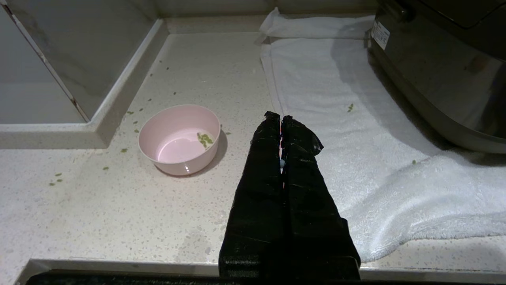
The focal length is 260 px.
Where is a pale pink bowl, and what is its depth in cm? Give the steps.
Location: (171, 147)
Edge pixels: (155, 165), (209, 110)
Size in the image = √((209 − 155)² + (165 − 110)²) = 77 px
Real size ≈ 11.6 cm
Distance from the camera = focal length × real size / size in the image = 260 × 11.6 / 77 = 39.2 cm
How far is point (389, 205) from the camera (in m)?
0.32
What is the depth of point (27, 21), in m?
0.30
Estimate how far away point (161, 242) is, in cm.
31.6
